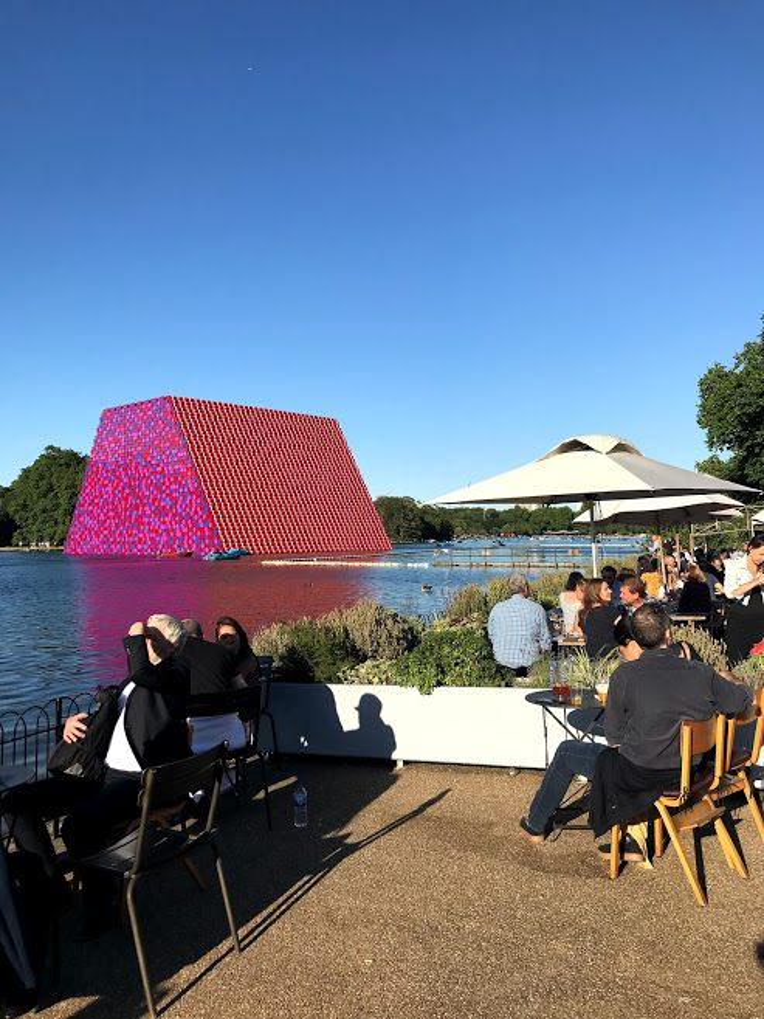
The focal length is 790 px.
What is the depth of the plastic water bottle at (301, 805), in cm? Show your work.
Opposite edges: (300, 782), (300, 828)
Physical size ~ 27.9 cm
Size in the image = 828 - 782 = 46 px
Depth = focal length * physical size / size in the image = 790 * 27.9 / 46 = 479.2 cm
